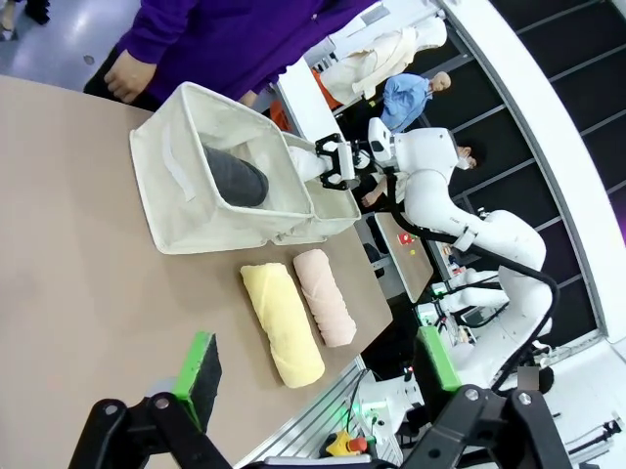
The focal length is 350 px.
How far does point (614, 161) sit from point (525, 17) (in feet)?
6.332

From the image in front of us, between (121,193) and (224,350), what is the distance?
10.81 inches

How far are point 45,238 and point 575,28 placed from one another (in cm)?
472.5

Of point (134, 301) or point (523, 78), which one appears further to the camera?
point (523, 78)

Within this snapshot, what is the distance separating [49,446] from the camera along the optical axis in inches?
9.10

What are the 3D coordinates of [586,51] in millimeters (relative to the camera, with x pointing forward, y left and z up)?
(2672, -3064, 2114)

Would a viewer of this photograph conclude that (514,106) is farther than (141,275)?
Yes

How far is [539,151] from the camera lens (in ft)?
10.538

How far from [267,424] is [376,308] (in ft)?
2.187

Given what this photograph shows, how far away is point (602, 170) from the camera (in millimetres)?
2807

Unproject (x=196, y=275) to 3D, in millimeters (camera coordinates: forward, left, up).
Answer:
(523, 177, -53)

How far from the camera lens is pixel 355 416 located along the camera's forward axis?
0.987m

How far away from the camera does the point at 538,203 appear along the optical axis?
3.360m

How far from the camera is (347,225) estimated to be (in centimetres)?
90.3

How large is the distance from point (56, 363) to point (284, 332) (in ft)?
1.177

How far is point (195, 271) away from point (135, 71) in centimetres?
36.1

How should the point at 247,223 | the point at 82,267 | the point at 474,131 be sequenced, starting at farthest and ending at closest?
the point at 474,131
the point at 247,223
the point at 82,267

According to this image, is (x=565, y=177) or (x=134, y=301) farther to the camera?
(x=565, y=177)

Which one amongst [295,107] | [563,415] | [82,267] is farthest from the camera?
[563,415]

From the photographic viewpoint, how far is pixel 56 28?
1.303 m

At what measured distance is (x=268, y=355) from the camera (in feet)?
1.916

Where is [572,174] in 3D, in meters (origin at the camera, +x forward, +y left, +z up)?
(2.997, -2.757, 0.699)

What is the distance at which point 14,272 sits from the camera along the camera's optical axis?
277 mm
